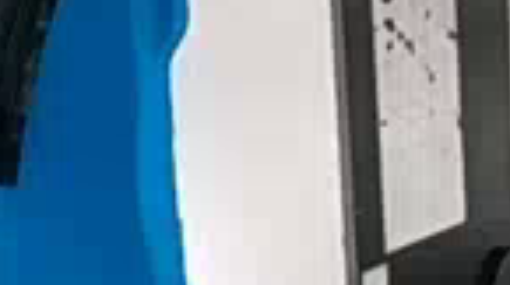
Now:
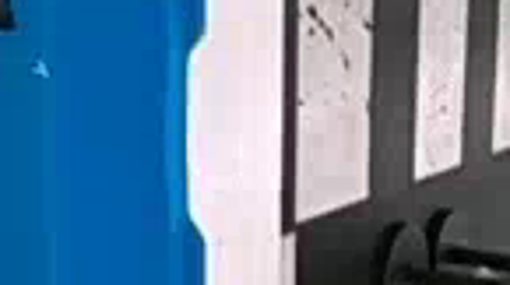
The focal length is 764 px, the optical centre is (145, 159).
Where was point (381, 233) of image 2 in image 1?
[484, 260]
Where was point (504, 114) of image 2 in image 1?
out of view
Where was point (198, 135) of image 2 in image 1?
[223, 171]
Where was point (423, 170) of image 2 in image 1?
out of view
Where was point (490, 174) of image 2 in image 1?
out of view
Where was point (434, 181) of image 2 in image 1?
out of view
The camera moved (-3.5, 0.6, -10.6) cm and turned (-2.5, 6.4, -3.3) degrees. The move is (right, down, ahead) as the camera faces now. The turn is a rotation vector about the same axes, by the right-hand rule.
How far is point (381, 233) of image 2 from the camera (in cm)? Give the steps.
Same point in image 1: (484, 260)
Lens distortion: small
Corrected for the turn = (484, 260) rotated by (2.5, -6.4, 3.3) degrees = (380, 239)
Parallax in y = 239 - 233 = 6 px, too small to triangulate
Depth ~ 237.4 cm
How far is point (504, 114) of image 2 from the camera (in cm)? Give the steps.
Same point in image 1: out of view, so can't triangulate
Depth ~ 310.5 cm
